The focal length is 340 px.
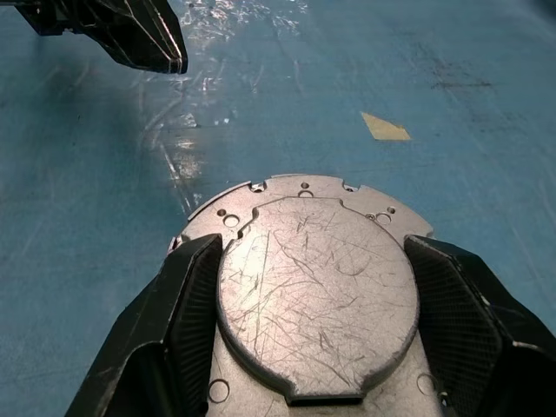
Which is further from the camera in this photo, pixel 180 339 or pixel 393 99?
pixel 393 99

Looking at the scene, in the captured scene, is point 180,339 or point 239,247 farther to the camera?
point 239,247

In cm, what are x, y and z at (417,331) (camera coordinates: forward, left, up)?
(8.7, -3.7, -3.1)

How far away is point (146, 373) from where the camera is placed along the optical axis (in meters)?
0.06

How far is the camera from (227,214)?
110 mm

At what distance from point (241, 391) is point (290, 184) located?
6.8 centimetres

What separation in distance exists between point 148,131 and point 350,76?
154 mm

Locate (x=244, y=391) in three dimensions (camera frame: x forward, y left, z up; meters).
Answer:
(0.075, 0.007, -0.039)

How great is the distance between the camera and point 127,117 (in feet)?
0.65

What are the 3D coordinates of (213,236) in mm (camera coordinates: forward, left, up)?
(97, 17, -7)

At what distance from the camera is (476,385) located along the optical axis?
2.60 inches

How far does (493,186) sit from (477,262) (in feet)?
0.47

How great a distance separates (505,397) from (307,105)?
0.19 metres

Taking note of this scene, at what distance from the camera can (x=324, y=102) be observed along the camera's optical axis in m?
0.23

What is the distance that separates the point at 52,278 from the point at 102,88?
13.2 cm

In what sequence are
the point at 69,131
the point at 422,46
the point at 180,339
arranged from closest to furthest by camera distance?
the point at 180,339 → the point at 69,131 → the point at 422,46

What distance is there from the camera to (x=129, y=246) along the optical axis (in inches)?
5.90

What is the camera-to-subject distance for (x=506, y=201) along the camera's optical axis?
0.19m

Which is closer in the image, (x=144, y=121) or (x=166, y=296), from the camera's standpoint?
(x=166, y=296)

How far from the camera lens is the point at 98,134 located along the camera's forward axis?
18.8cm

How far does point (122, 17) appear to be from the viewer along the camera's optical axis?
0.373 ft

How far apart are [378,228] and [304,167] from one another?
9.5cm

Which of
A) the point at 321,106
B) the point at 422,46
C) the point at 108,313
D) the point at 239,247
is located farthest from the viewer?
the point at 422,46
